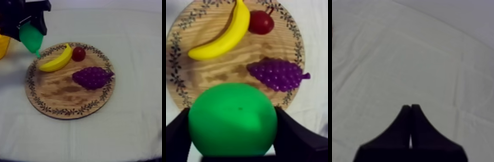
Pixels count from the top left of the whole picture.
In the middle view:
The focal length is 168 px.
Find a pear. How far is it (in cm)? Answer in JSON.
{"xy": [233, 119], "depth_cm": 10.6}
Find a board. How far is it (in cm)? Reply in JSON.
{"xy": [213, 73], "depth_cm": 35.3}
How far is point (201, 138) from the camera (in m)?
0.110
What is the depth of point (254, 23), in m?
0.314
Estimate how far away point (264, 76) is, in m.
0.350
